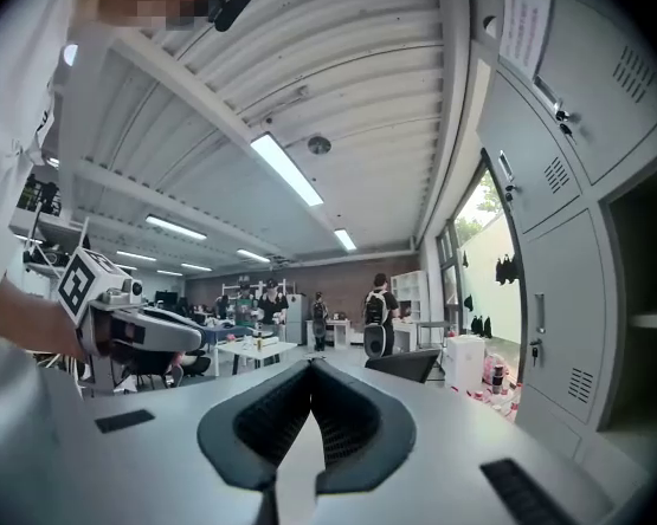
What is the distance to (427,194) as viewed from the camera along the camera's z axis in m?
2.596

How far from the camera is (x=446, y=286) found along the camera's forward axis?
10.710 feet

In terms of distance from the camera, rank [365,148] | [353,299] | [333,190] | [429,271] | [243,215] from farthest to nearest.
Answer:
[353,299] > [429,271] > [243,215] > [333,190] > [365,148]

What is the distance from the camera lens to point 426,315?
11.642 ft

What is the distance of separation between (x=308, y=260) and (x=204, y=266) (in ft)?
9.705

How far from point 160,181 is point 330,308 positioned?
4429mm

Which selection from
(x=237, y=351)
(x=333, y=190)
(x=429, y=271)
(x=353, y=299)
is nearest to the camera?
(x=237, y=351)

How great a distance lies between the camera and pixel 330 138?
5.593 ft

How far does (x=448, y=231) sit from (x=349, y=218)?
1.868 metres

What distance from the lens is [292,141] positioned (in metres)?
1.694

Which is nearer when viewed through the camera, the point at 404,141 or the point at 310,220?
the point at 404,141

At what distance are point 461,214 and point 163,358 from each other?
131.05 inches

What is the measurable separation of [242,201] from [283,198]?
712 millimetres

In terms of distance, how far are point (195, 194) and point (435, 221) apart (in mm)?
4066

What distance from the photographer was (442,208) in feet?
8.357

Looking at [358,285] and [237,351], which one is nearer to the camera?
[237,351]

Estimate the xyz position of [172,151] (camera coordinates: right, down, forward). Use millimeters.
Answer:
(-1788, -1343, 1463)

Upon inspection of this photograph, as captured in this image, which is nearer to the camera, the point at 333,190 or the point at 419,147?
the point at 419,147

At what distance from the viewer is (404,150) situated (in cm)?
186.0

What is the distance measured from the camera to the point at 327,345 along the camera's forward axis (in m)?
4.347

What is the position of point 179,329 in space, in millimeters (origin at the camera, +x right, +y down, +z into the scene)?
(-151, 67, 139)

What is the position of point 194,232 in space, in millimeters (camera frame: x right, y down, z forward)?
(-2518, -606, 2844)

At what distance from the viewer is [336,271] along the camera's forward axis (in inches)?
188.73
